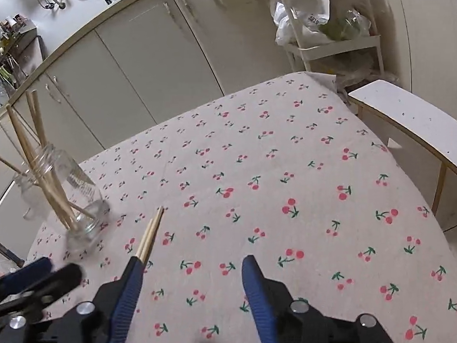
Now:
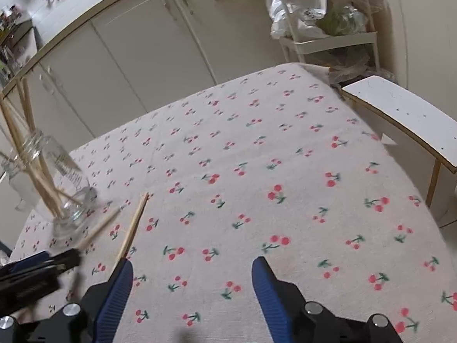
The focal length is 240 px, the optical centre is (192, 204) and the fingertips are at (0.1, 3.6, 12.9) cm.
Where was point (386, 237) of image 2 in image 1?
[396, 249]
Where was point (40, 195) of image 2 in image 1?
[53, 209]
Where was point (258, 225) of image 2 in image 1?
[273, 239]
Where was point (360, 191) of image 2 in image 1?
[371, 204]
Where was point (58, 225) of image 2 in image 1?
[71, 237]
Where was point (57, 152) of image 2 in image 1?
[68, 165]
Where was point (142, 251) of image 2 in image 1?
[159, 265]
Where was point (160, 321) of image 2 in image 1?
[179, 334]
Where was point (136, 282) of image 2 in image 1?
[154, 295]
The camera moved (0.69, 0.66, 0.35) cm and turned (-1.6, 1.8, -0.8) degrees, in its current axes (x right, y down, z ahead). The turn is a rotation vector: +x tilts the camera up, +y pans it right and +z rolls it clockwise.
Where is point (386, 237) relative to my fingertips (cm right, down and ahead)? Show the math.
Same point in image 1: (396, 249)
Lens distortion: too large to triangulate
Estimated depth ≈ 11.1 cm
Right of the camera ≈ 12.0 cm
Down from the camera ≈ 2.1 cm
From the fingertips = (right, down, depth) − fingertips = (12.0, 2.1, 11.1) − (0.1, 3.6, 12.9) = (11.9, -1.5, -1.8) cm
Between the fingers? no
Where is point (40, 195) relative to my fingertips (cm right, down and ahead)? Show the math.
Same point in image 1: (53, 209)
Lens distortion: too large to triangulate
Estimated depth ≈ 25.0 cm
Right of the camera ≈ -18.5 cm
Down from the camera ≈ -1.0 cm
From the fingertips = (right, down, depth) − fingertips = (-18.5, -1.0, 25.0) − (0.1, 3.6, 12.9) = (-18.6, -4.6, 12.1) cm
Between the fingers? no
